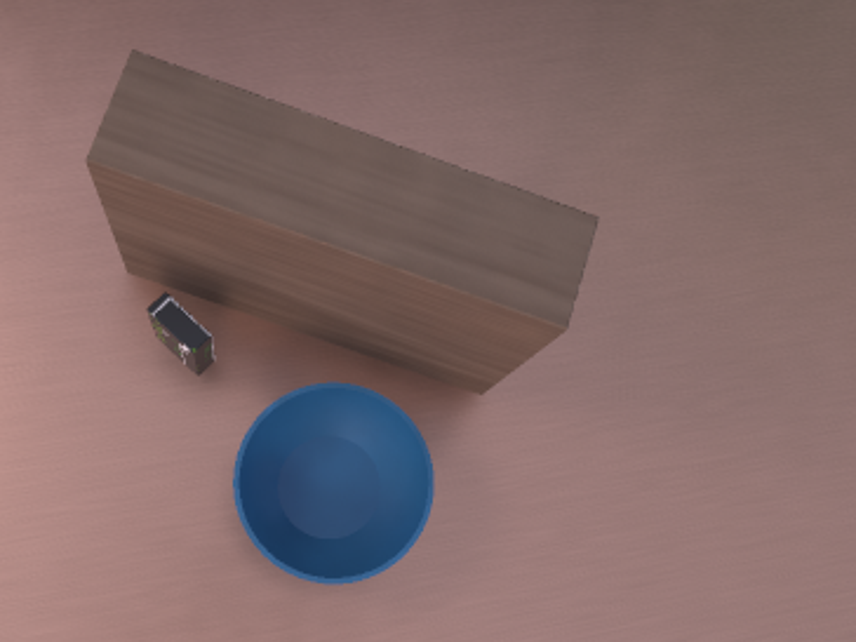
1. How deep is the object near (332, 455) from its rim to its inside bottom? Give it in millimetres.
30 millimeters.
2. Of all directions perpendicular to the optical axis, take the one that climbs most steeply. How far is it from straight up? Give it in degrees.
72°.
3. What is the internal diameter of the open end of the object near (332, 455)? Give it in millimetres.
88 millimeters.
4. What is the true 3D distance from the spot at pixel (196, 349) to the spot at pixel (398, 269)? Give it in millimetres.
117 millimeters.
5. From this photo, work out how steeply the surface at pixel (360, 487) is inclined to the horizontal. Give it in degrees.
0°.
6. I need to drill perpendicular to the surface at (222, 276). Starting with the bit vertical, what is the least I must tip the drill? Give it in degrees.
90°.
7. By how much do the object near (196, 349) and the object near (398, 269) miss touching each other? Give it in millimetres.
16 millimeters.
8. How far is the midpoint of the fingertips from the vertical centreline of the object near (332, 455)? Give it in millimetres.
64 millimeters.
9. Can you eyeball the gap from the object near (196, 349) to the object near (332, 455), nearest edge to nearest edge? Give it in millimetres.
38 millimeters.
